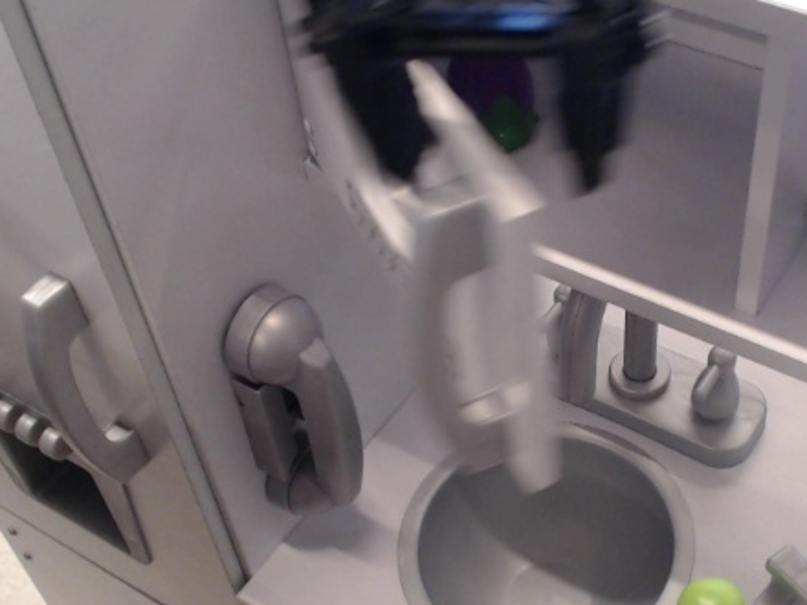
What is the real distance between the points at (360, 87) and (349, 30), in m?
0.017
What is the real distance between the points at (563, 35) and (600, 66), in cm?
1.4
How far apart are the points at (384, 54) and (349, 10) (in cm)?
1.5
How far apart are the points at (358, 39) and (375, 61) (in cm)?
0.9
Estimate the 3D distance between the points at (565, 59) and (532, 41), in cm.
1.5
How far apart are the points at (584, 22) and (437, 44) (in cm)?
4.5
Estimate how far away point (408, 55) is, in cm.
31.1
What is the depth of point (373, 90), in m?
0.310
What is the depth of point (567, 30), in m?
0.291
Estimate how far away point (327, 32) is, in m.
0.302
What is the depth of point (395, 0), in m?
0.315
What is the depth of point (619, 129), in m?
0.325
